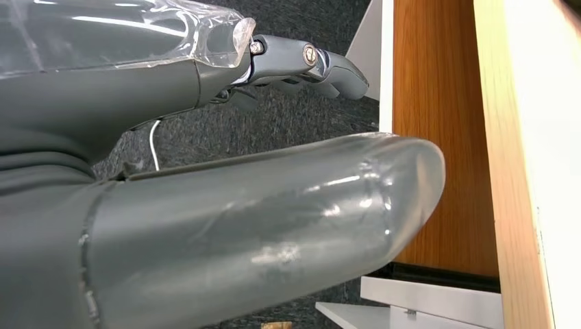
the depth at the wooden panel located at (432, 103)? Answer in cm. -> It's roughly 27.9 cm from the lens.
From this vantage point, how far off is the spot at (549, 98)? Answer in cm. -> Maybe 13.3 cm.
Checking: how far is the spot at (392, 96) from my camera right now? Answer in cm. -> Around 25.9 cm.
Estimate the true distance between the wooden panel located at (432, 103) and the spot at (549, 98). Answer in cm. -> It's about 14.9 cm.
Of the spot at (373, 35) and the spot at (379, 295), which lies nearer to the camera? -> The spot at (379, 295) is in front.
